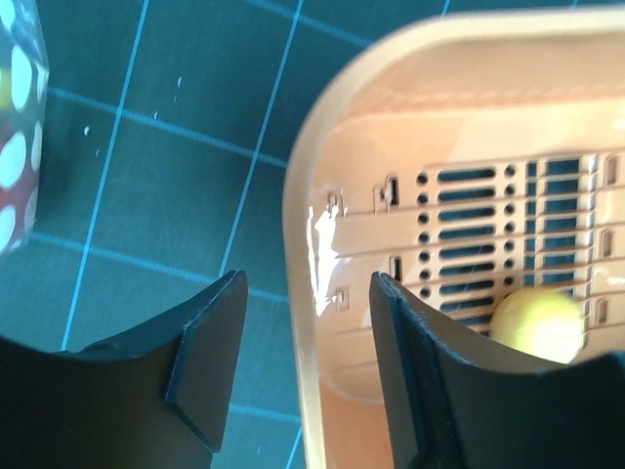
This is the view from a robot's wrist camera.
How far from the camera would you say the spot at (76, 113) is? In centimetres, please. Leave out the unit.
27.8
does the spot at (325, 272) exceed 40 cm in distance from the camera
True or false?
false
How far into the scene is the spot at (402, 219), counting from the camera? In centimetres, please. Leave out the unit.
30.7
